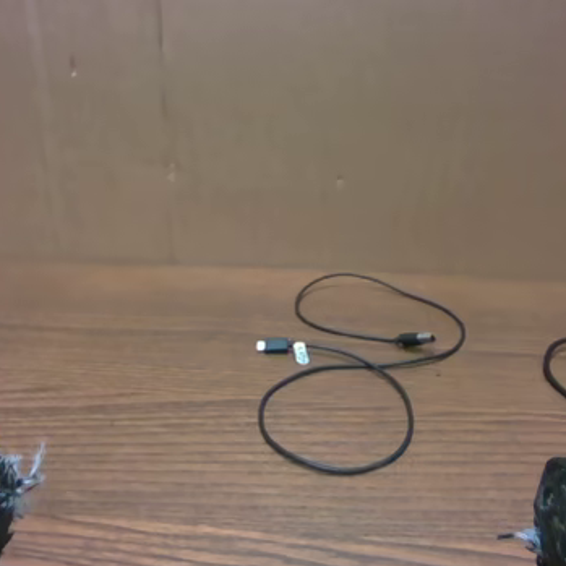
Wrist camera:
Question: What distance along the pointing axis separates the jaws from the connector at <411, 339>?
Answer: I'd say 34 centimetres.

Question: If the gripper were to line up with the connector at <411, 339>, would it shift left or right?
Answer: right

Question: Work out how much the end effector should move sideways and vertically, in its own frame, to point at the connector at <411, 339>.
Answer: Move the gripper 11 centimetres to the right and 17 centimetres down.

